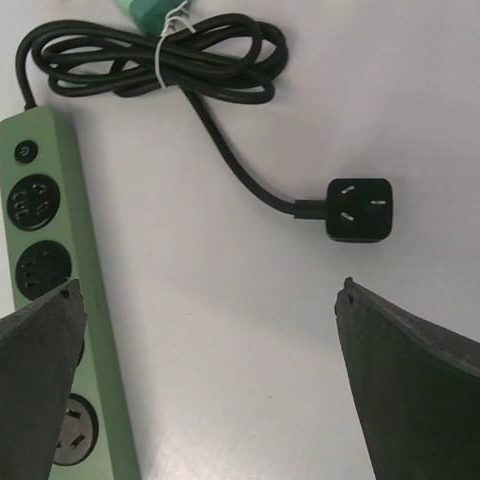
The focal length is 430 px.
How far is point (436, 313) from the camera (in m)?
0.229
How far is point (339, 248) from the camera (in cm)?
24.7
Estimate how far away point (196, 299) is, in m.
0.259
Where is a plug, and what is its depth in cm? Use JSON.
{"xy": [357, 204], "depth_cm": 22.9}
